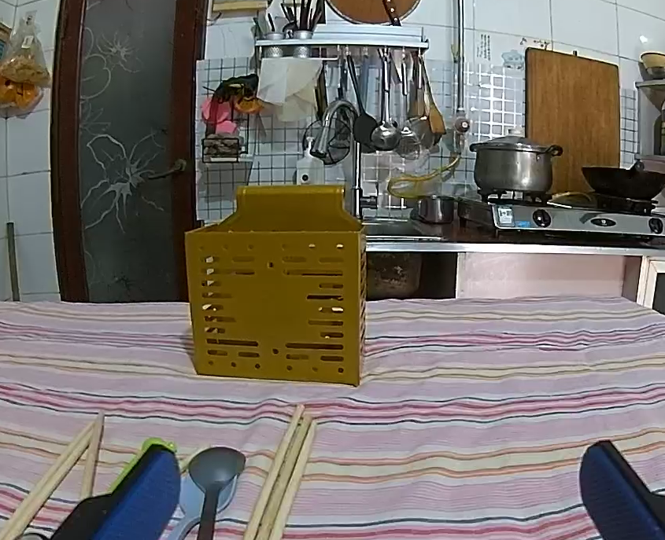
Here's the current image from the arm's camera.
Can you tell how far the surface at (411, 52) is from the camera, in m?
1.584 m from the camera.
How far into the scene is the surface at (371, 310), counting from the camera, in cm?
57.3 cm or so.
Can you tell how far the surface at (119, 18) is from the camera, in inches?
Its depth is about 62.3 in.
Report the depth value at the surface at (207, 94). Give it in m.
Maybe 1.634 m.
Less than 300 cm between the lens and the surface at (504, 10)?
Yes
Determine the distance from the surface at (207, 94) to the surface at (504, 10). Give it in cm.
About 115.4 cm apart.
